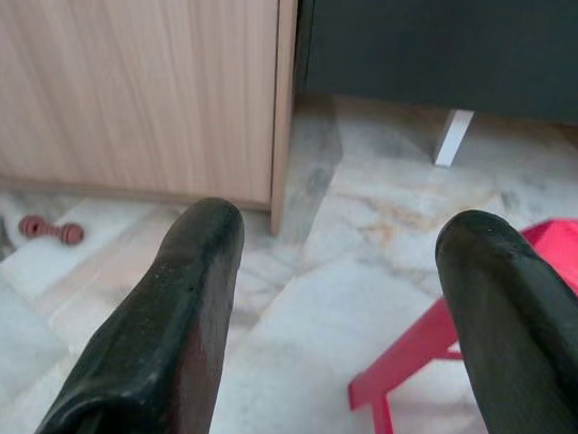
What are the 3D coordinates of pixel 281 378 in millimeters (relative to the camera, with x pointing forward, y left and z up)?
(666, 11, -248)

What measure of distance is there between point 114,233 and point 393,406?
57.0 centimetres

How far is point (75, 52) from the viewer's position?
1.888 ft

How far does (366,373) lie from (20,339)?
20.75 inches

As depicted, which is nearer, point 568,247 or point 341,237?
point 568,247

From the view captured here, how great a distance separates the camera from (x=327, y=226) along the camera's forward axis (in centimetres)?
86.5

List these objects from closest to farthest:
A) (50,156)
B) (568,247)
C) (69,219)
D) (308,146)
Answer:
(568,247) < (50,156) < (69,219) < (308,146)

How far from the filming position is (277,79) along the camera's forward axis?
584 mm

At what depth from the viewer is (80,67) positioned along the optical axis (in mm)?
592

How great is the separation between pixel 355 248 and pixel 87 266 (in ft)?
1.589

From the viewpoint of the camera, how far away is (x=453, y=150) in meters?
0.962

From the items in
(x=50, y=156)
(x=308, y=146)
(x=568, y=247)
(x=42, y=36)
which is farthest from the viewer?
(x=308, y=146)

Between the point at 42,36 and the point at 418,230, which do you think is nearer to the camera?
the point at 42,36

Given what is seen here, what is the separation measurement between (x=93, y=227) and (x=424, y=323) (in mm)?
643

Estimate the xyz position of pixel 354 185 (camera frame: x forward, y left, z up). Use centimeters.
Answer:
(94.2, -14.3, 6.9)

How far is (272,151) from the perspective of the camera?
2.242 ft

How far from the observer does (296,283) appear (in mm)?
776

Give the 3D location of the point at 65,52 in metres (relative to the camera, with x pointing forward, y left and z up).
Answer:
(0.577, 0.292, 0.215)

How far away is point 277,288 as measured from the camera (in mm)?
769

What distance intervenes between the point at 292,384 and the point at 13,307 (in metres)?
0.463

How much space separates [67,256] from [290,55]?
20.82 inches

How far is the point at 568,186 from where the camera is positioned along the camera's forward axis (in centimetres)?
99.1

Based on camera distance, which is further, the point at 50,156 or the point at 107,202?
the point at 107,202
